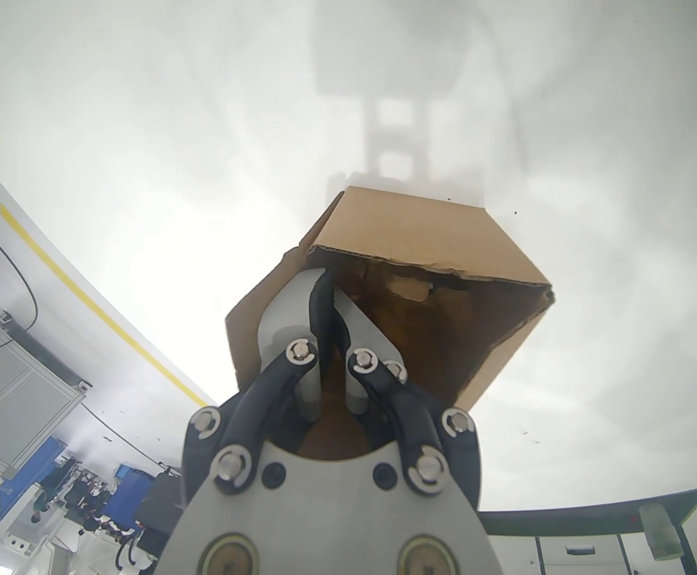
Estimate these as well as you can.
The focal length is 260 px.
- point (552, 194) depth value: 5.4 inches
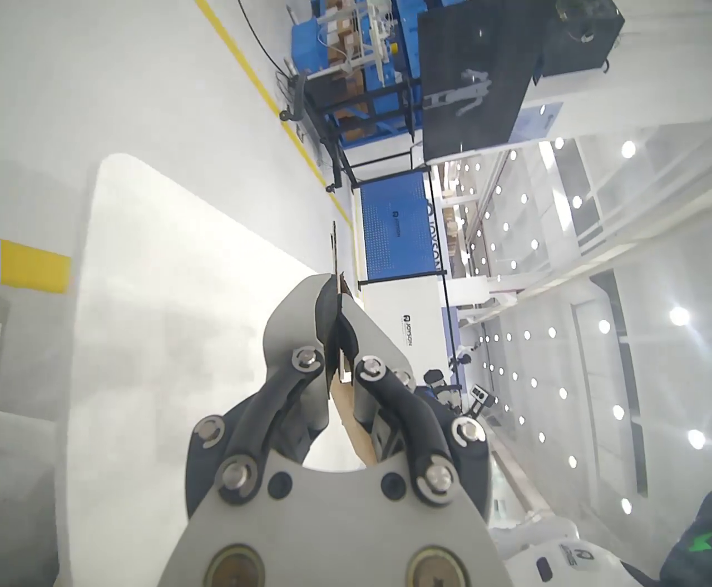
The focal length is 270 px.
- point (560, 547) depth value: 18.5 inches
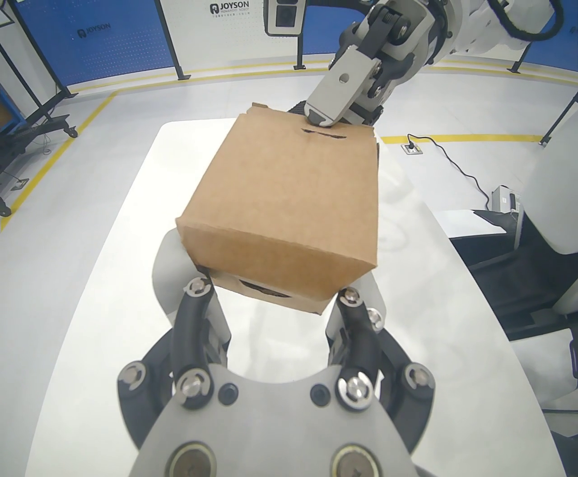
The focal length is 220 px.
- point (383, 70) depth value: 5.2 inches
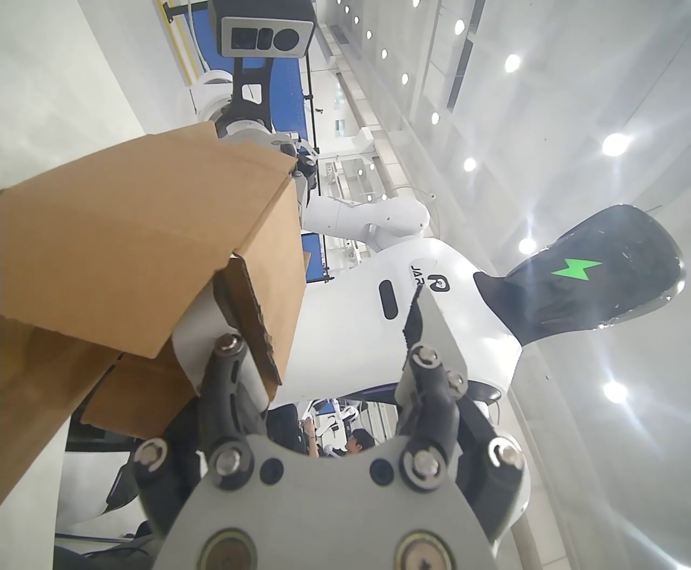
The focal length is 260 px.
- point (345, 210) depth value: 22.5 inches
